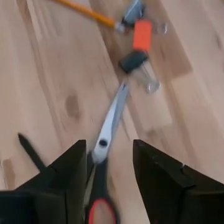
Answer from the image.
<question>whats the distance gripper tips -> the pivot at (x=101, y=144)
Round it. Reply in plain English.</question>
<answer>Close to 13 cm.</answer>
